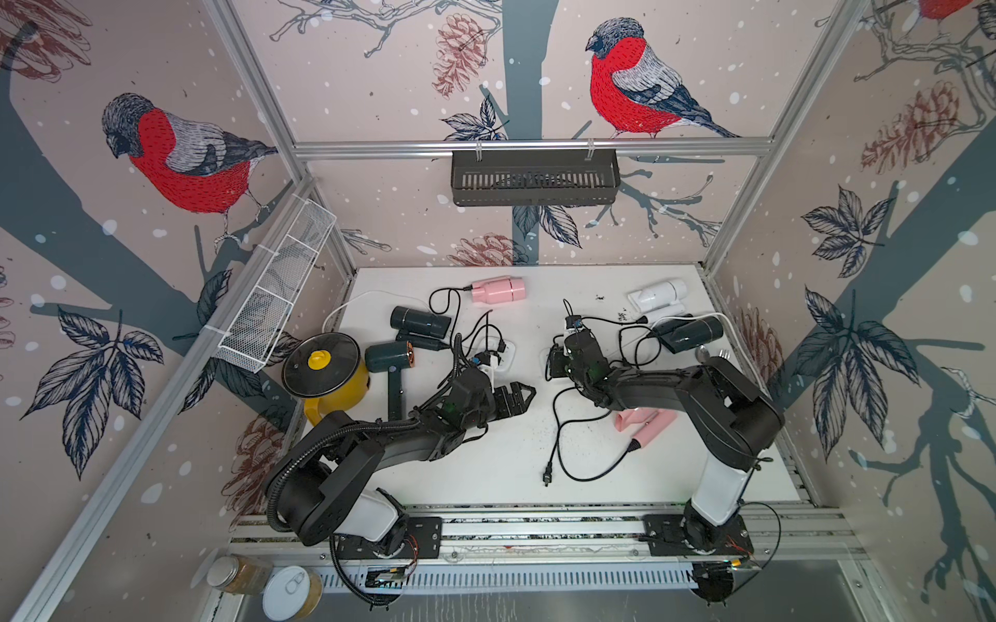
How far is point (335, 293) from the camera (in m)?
1.224
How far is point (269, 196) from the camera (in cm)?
91.5
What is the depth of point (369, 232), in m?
1.175
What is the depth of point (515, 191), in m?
1.066
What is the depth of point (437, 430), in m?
0.623
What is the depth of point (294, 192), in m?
0.914
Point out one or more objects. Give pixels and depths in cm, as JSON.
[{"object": "black cord of pink dryer", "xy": [466, 288], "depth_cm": 114.4}, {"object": "white wire basket", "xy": [250, 340], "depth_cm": 73.4}, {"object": "dark green small hair dryer", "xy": [425, 331], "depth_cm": 103.6}, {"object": "pink folding hair dryer", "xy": [499, 289], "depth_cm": 109.8}, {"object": "green copper long hair dryer", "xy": [392, 357], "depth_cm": 94.4}]
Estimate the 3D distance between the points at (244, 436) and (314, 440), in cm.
50.9
